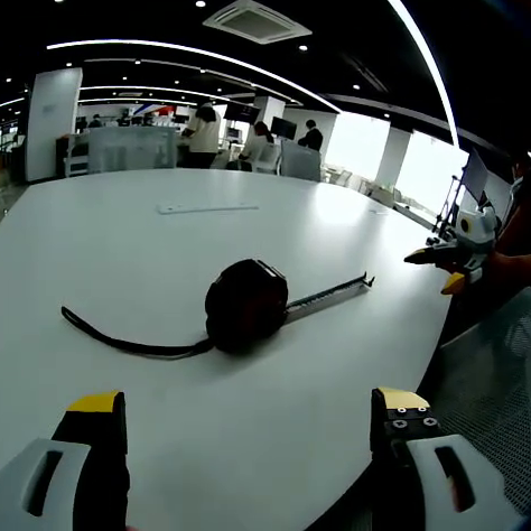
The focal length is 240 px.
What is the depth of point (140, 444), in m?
0.132
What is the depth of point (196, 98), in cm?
517.9
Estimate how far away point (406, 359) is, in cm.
27.1
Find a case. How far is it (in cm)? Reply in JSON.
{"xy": [248, 304], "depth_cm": 21.2}
